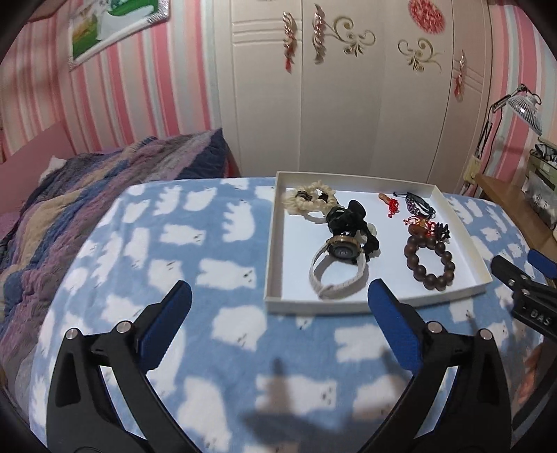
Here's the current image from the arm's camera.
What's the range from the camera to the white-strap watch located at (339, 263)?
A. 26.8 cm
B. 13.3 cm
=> A. 26.8 cm
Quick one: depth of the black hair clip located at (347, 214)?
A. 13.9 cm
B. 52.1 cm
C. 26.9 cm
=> C. 26.9 cm
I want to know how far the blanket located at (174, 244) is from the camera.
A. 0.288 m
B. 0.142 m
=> A. 0.288 m
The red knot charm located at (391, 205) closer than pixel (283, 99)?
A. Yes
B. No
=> A. Yes
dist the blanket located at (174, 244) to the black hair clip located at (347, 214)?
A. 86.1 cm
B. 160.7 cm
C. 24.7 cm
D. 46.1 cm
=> C. 24.7 cm
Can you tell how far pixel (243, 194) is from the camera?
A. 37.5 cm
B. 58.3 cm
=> A. 37.5 cm
